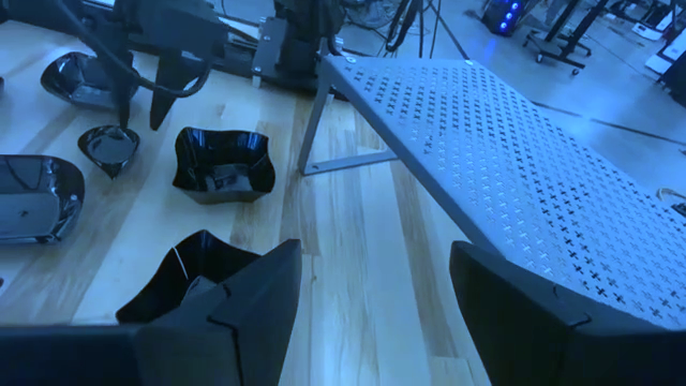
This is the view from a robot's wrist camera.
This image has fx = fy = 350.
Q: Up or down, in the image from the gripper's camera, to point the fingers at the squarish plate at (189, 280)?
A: Direction: down.
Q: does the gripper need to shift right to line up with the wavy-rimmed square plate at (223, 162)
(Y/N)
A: N.
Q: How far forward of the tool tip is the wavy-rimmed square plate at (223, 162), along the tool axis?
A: About 270 millimetres.
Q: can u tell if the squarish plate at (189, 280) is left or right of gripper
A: I'm going with left.
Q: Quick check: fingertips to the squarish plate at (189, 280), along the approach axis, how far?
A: Looks like 135 millimetres.
